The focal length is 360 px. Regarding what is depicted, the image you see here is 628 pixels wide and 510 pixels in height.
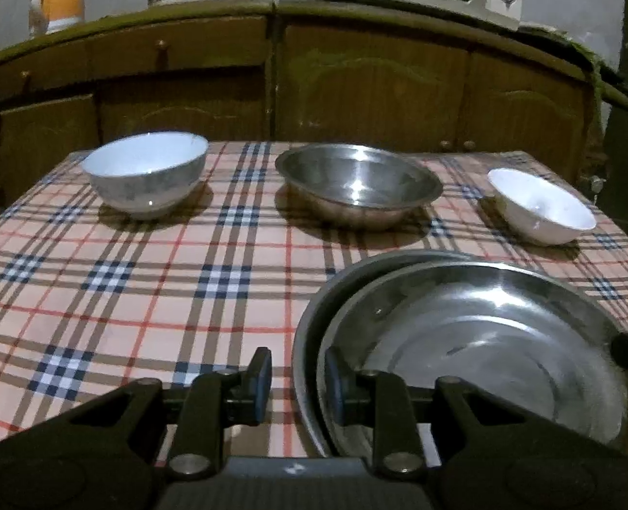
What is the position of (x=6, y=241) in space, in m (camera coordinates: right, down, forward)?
(-0.328, -0.020, 0.284)

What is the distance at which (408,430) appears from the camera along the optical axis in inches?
2.79

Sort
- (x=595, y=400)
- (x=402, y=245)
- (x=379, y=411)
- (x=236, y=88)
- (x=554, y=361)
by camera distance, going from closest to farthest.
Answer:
(x=379, y=411) → (x=595, y=400) → (x=554, y=361) → (x=402, y=245) → (x=236, y=88)

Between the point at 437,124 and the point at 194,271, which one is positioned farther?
the point at 437,124

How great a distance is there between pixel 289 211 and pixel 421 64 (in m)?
0.478

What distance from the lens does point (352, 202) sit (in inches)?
12.01

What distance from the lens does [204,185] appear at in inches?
16.28

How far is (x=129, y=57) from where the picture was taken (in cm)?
57.3

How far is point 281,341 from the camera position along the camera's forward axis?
234mm

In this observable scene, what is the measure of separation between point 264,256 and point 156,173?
0.392 feet

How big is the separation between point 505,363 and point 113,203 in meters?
0.343

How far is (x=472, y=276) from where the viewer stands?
23.4 cm

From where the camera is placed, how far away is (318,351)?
0.593 feet

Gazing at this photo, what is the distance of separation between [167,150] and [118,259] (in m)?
0.149

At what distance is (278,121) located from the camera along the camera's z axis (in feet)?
2.263

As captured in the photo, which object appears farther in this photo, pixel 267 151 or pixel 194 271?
pixel 267 151

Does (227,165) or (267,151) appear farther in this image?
(267,151)

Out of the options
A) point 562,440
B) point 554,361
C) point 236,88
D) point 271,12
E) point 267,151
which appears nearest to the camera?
point 562,440

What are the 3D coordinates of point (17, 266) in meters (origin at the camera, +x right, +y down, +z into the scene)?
(-0.281, 0.007, 0.258)

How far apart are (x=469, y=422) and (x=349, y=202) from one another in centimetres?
24.9

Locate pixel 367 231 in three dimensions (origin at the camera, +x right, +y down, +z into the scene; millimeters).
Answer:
(52, -23, 347)

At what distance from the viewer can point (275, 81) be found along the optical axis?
0.650 m

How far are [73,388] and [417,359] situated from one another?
8.46 inches
